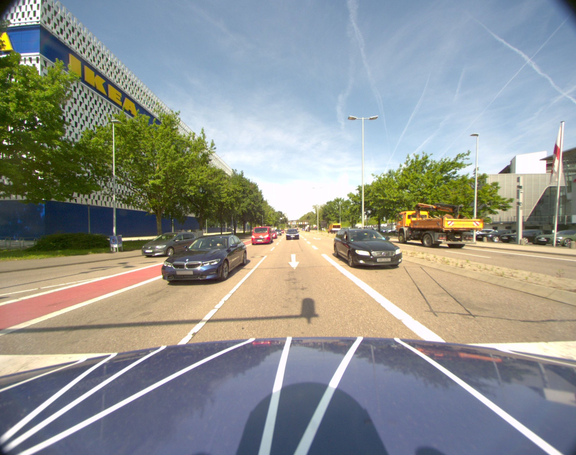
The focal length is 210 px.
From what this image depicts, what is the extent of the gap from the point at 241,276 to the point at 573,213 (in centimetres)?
4413

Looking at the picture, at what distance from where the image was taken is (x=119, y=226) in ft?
112

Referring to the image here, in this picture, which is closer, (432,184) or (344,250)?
(344,250)

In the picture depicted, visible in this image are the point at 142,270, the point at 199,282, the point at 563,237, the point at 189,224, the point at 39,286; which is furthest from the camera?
the point at 189,224

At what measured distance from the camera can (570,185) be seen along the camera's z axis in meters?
27.6

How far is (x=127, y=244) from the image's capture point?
22.9 m

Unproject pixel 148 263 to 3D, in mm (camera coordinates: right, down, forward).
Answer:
(-7893, 2057, 11928)

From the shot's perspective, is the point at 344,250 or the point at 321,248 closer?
the point at 344,250

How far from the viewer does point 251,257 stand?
12950mm

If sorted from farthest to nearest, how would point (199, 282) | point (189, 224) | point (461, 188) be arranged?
point (189, 224)
point (461, 188)
point (199, 282)

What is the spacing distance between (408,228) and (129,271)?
20.1m

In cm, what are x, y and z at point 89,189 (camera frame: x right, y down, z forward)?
(-1428, -268, 1532)

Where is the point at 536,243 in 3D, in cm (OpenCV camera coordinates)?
(2088, 135, 1731)

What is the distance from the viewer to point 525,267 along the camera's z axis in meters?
8.20

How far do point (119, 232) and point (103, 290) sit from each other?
35376mm

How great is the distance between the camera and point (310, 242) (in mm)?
23736

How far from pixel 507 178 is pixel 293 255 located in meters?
50.3

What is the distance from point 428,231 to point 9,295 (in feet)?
72.1

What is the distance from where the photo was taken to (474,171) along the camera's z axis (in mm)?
22589

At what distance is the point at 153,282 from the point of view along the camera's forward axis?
7.33 meters

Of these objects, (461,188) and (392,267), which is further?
(461,188)

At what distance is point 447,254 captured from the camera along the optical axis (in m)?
12.4

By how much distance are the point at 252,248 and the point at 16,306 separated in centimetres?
1449
